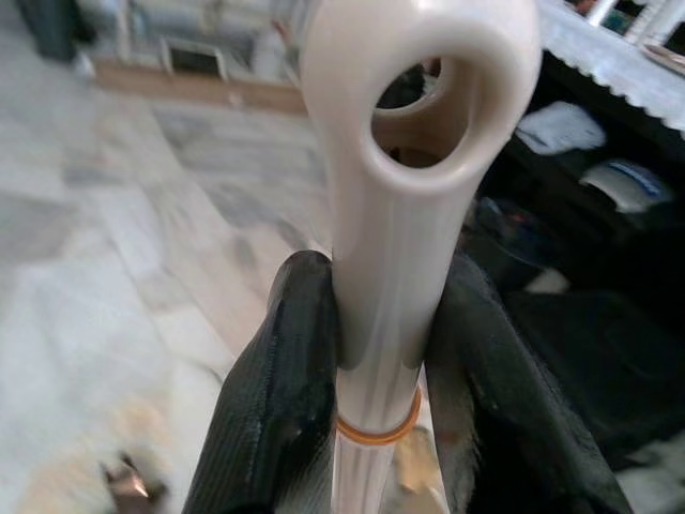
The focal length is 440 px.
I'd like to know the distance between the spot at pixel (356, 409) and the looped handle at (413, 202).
5.8cm
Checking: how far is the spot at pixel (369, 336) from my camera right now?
8.3cm
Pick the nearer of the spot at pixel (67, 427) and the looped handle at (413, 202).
the looped handle at (413, 202)
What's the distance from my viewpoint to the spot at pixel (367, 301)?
7.6cm
